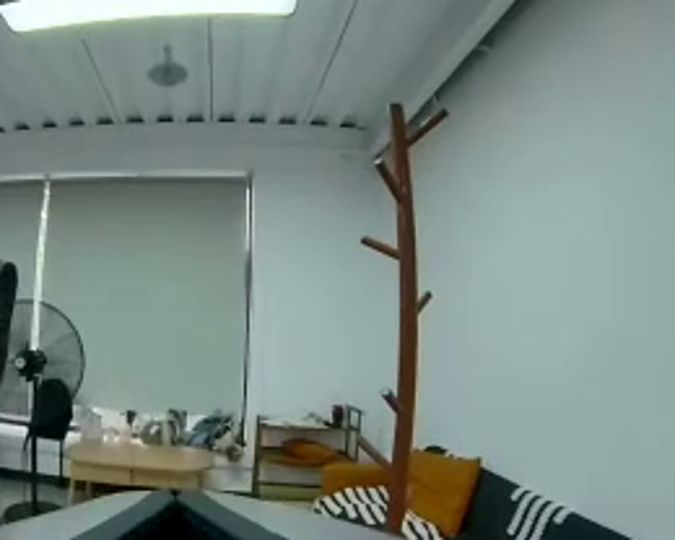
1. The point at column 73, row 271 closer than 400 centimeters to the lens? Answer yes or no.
yes
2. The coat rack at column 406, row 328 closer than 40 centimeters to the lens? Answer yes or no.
no
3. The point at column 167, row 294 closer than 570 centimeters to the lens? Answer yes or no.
yes
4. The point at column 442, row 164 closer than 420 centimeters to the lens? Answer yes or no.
yes
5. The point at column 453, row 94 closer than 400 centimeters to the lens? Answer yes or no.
yes
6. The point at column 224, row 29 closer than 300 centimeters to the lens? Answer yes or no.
yes
